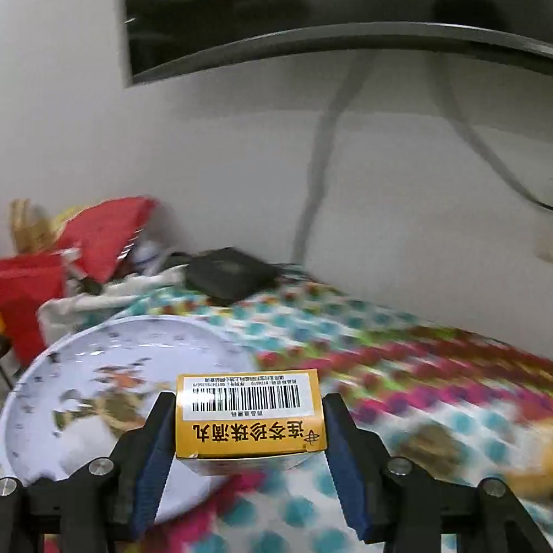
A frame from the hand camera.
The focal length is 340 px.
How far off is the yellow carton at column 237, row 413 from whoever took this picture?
106 millimeters
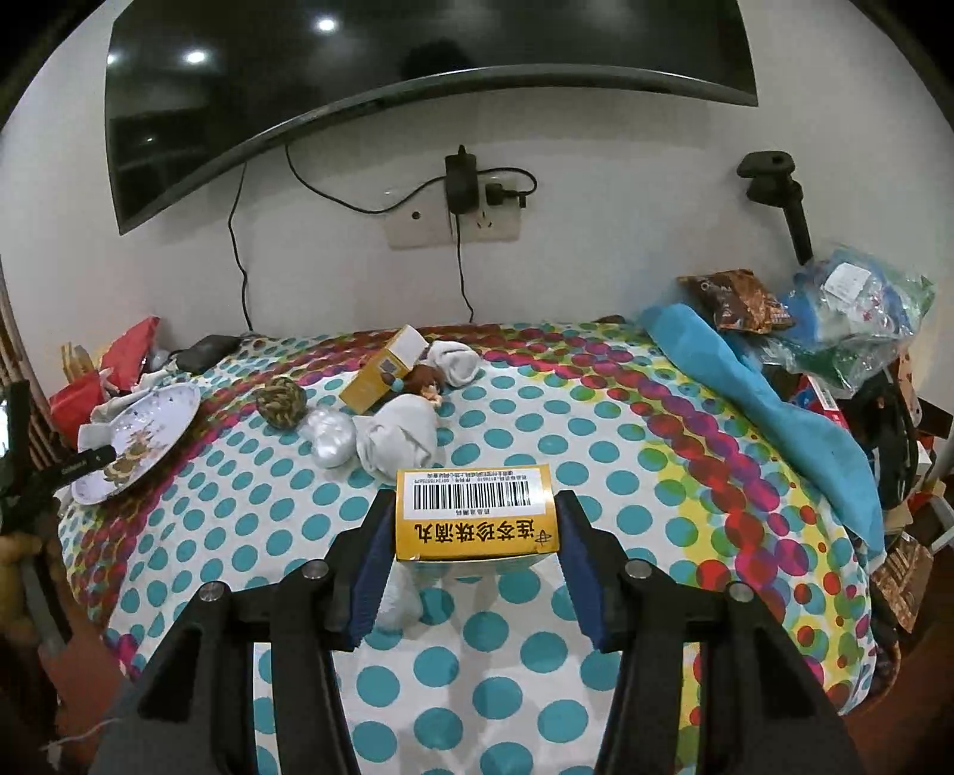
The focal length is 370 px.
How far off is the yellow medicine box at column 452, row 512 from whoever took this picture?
107 millimeters
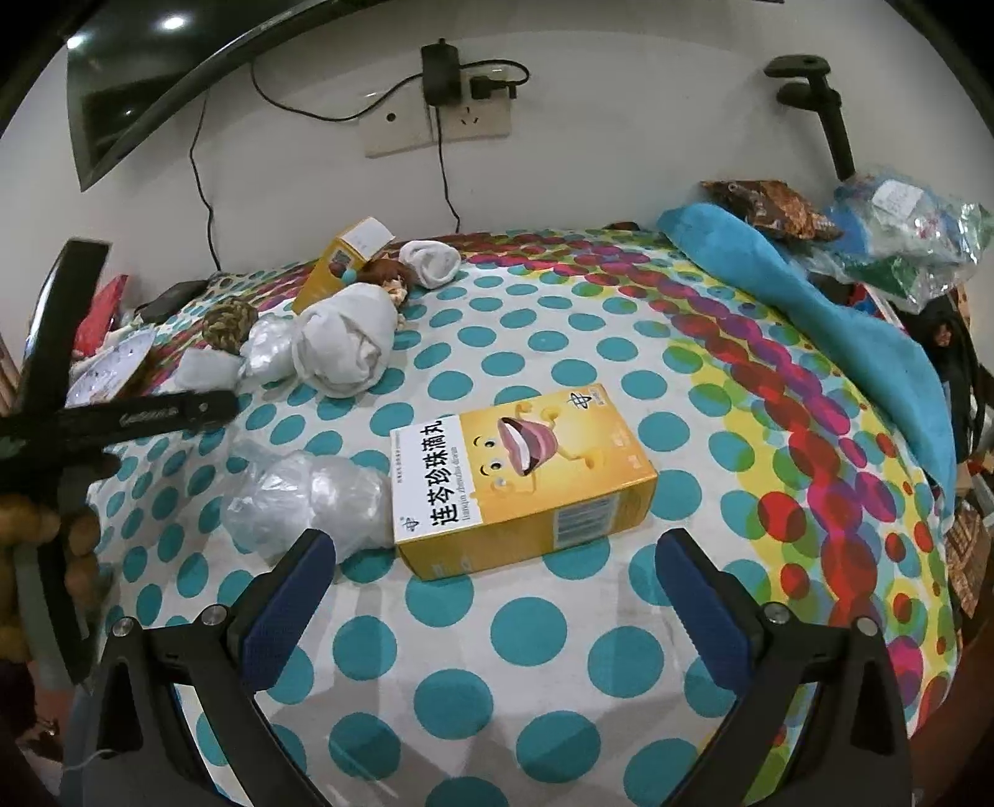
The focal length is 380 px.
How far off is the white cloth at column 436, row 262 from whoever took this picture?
287 millimeters
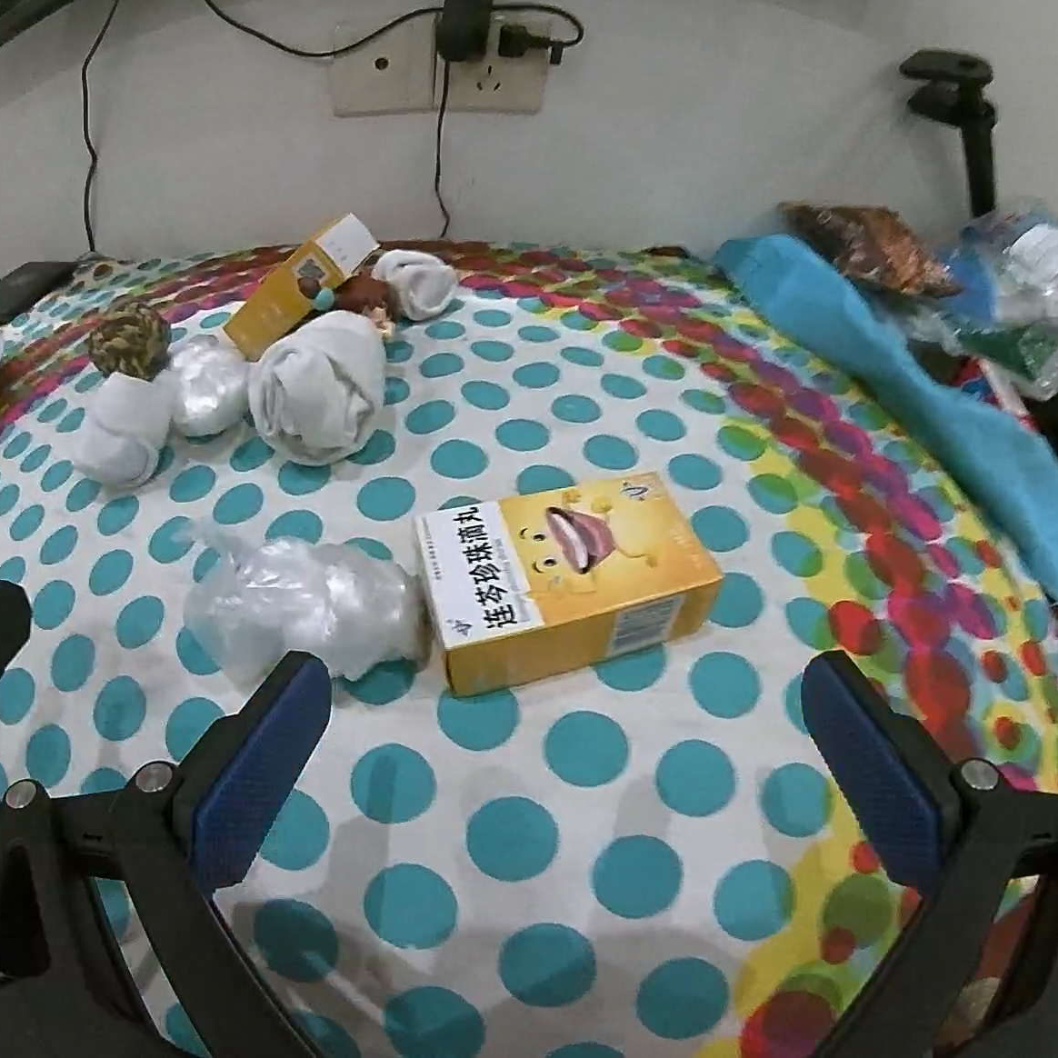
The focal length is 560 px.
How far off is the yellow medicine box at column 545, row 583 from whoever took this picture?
155 millimeters
